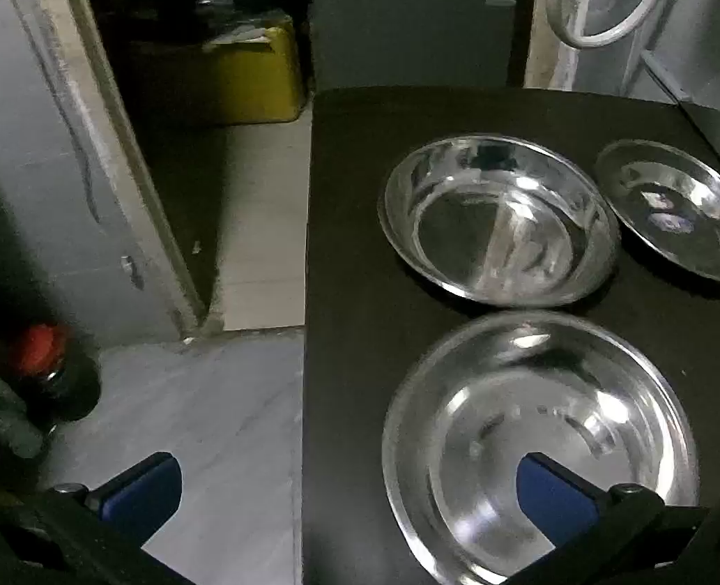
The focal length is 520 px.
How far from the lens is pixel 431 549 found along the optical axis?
22.6 cm

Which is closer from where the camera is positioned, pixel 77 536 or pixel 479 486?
pixel 77 536

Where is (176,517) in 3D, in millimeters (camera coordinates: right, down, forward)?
(-369, 447, 933)

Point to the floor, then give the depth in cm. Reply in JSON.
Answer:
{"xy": [204, 410], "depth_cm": 108.4}

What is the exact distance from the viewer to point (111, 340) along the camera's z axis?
3.832 ft

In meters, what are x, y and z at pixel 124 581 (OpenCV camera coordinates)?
(-0.033, 0.040, 0.059)

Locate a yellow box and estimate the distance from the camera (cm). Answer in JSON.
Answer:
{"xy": [225, 68], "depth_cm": 148.3}

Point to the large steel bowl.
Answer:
(539,445)

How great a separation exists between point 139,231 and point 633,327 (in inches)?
34.38

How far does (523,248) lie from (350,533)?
224 millimetres

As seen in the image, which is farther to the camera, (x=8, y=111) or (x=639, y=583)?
(x=8, y=111)

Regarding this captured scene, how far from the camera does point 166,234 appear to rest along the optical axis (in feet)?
3.228

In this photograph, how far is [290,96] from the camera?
160.2 centimetres

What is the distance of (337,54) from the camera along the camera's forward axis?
1.062 metres

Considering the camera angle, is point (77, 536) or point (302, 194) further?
point (302, 194)

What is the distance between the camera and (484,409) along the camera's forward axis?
264 mm

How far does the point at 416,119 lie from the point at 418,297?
0.667 feet

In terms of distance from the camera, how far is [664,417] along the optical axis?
251 millimetres

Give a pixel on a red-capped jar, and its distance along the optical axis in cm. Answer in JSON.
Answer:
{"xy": [47, 368], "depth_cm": 94.8}

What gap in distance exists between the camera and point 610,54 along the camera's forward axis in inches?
26.72
